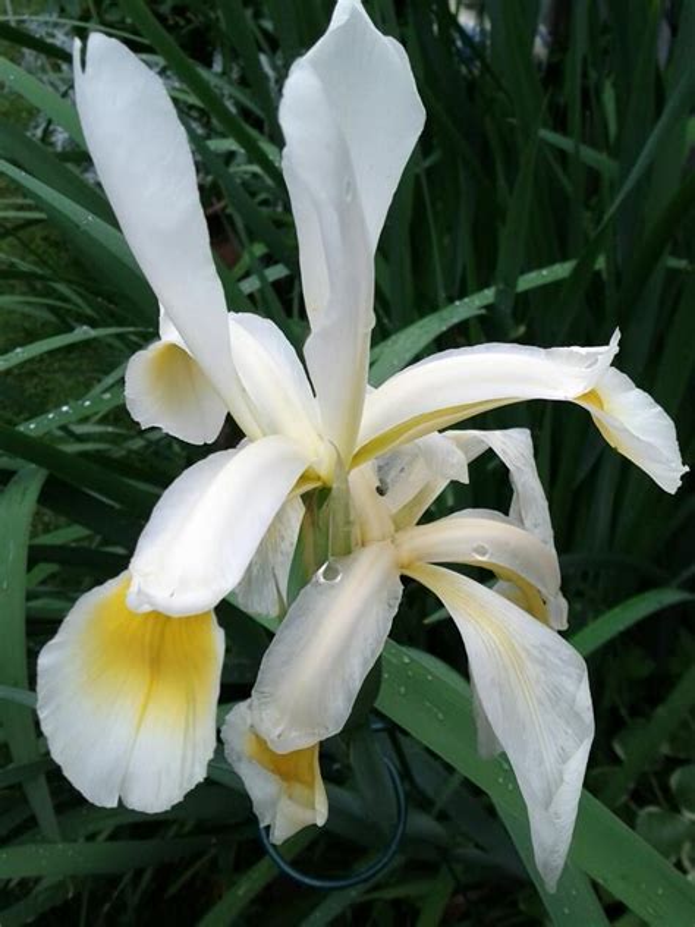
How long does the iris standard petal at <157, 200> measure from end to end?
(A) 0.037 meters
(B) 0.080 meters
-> (B)
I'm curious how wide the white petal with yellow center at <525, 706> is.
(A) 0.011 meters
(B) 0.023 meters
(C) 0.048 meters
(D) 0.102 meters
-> (B)
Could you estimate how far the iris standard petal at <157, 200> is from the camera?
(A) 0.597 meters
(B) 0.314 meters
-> (B)
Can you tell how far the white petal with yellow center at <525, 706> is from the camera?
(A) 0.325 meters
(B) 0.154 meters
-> (A)
